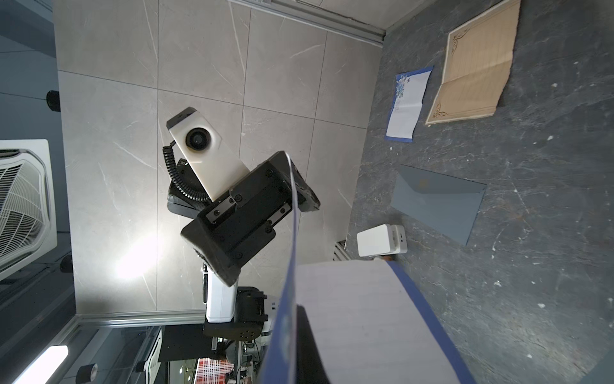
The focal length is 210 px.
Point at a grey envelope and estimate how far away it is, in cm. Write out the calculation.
Position in the image: (440, 199)
Opposite edges: (394, 187), (476, 215)
Span in pixels = √((476 − 394)² + (215 − 187)²) = 87 px
Actual span ≈ 20.5 cm
Distance from the camera = focal length × actual span ÷ span in pixels = 210 × 20.5 ÷ 87 = 49.5 cm
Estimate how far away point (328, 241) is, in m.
0.891
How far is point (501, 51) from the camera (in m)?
0.364
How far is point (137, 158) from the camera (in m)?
0.667
